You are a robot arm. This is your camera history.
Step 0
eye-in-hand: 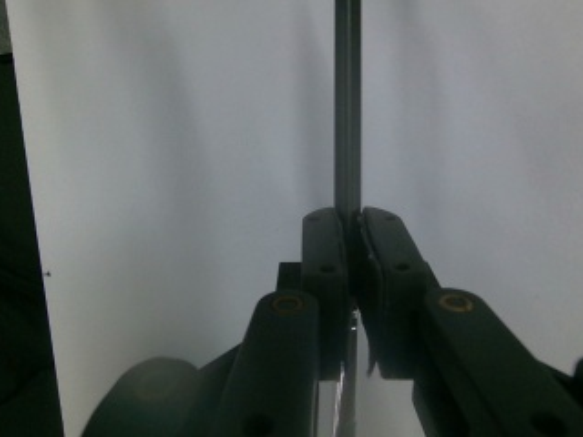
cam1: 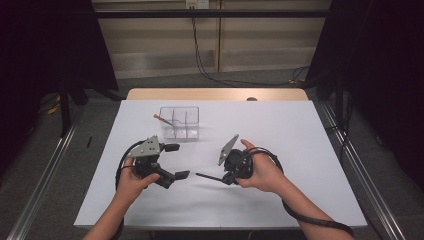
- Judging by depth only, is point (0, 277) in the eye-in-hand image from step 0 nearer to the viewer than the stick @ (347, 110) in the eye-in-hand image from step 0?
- No
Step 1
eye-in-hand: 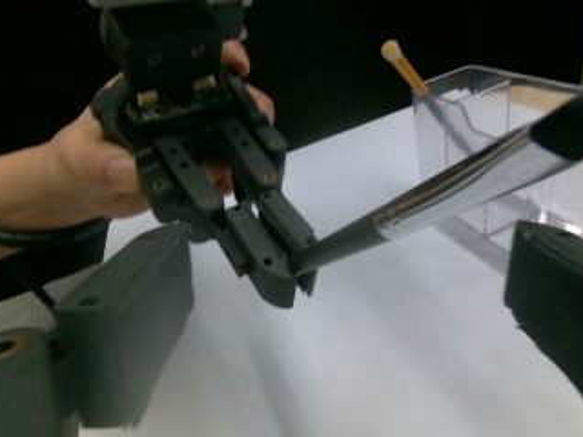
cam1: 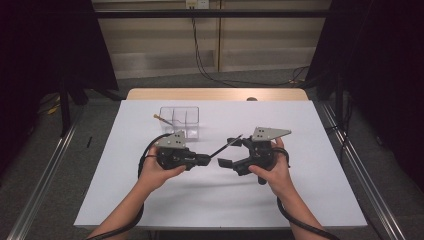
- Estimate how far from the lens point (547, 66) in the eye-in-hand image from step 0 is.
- 14.4 cm
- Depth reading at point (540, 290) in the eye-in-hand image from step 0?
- 13.7 cm
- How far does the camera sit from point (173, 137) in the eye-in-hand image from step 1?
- 18.2 cm
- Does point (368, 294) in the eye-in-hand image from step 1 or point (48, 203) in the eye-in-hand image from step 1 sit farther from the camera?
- Point (368, 294) in the eye-in-hand image from step 1
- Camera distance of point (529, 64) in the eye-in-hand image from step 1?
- 102.3 cm
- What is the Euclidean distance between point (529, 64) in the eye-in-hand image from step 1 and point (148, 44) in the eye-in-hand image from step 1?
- 116.3 cm
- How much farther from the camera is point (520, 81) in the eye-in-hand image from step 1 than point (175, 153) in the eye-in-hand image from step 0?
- 11.0 cm
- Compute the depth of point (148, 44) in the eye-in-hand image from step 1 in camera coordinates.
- 16.1 cm
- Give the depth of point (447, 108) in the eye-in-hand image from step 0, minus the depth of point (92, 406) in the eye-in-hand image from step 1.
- 8.2 cm
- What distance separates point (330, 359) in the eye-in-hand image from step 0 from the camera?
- 7.6 cm
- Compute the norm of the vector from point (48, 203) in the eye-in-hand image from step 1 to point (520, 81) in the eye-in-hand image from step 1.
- 31.2 cm
